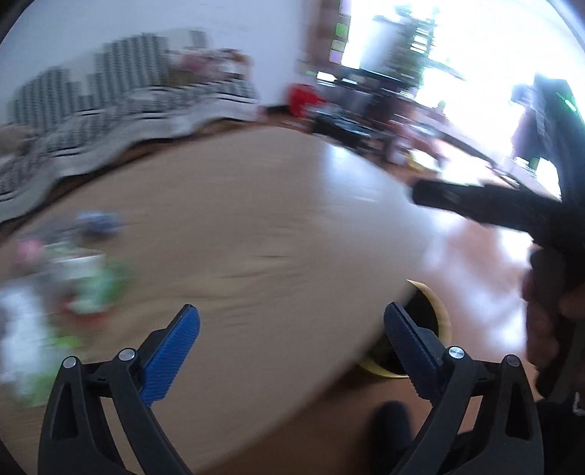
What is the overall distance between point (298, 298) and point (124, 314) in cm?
20.4

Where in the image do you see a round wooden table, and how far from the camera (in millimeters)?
(250, 222), 328 millimeters

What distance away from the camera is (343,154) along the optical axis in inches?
20.47

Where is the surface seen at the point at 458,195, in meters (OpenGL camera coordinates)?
(0.096, 0.025, -0.109)

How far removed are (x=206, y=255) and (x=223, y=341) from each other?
0.379ft

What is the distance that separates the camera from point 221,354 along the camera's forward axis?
0.197 metres

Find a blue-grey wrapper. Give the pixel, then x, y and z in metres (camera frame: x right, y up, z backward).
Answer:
[98,222], at (-0.291, 0.024, -0.262)

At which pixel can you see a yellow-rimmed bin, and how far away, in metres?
(433,321), 0.443 metres

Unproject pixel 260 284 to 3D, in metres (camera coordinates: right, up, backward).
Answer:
(-0.036, -0.052, -0.258)

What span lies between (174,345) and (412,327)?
3.83 inches

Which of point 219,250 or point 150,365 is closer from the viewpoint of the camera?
point 150,365

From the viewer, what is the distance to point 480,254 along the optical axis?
96.2 centimetres

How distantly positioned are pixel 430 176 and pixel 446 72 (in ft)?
5.704

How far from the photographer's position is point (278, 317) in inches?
9.13

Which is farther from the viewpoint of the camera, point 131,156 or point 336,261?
point 131,156

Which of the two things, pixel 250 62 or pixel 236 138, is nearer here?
pixel 236 138

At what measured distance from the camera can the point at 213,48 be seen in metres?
1.234

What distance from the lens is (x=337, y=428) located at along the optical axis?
17.81 inches

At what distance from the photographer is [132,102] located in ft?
2.660

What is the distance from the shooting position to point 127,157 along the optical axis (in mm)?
810
